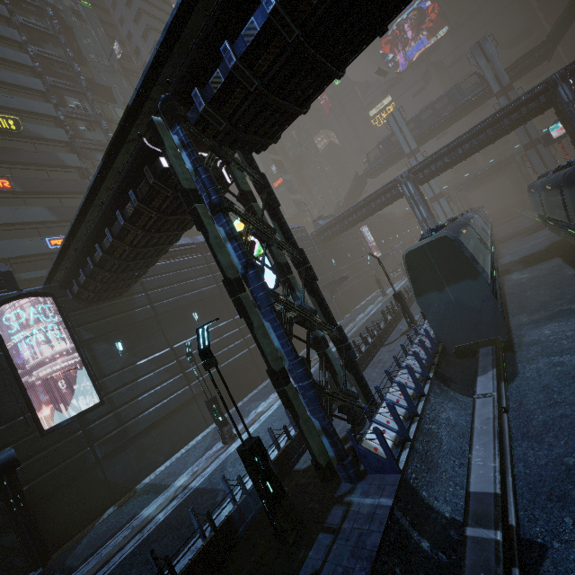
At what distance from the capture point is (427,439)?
341 inches

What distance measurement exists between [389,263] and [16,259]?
54242 mm

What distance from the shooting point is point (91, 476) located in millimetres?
14281

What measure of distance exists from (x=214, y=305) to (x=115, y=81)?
133ft

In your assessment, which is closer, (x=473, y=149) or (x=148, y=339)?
(x=148, y=339)

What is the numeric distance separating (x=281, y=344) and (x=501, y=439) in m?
6.71

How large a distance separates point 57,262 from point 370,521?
1689 cm

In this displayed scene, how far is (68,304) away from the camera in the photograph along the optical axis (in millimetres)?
16188

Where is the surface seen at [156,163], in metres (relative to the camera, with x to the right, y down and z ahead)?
(-4.15, -3.95, 9.12)

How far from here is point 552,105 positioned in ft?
82.9

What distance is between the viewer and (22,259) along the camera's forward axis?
931 inches

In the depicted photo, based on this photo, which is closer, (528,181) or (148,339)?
(148,339)

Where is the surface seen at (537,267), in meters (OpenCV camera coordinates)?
(19.30, -1.56, 22.17)

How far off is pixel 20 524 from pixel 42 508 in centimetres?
96

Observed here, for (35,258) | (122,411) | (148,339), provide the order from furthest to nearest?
(35,258) → (148,339) → (122,411)

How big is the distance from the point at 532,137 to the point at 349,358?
5306 centimetres

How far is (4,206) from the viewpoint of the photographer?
24203mm

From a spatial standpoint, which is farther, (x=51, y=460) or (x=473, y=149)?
(x=473, y=149)

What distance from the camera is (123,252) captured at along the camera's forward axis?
41.5 ft

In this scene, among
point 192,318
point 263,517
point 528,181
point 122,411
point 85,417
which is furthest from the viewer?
point 528,181

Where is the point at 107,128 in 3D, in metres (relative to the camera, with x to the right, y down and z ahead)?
(-21.87, -19.36, 34.91)

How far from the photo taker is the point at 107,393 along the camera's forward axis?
15922mm

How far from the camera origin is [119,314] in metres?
18.0
